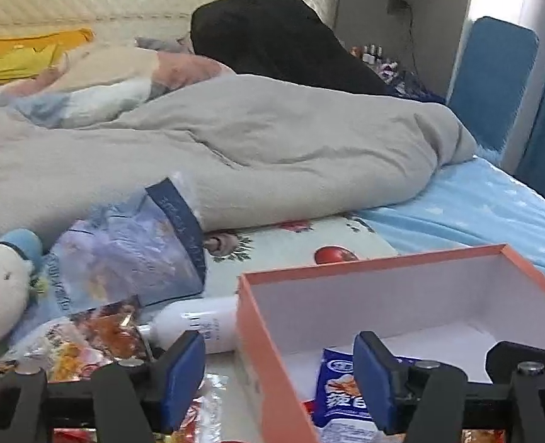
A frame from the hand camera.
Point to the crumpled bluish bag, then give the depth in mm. column 130, row 254, 497 mm
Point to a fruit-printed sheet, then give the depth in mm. column 332, row 239, 717 mm
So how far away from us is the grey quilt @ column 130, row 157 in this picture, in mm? about 750 mm
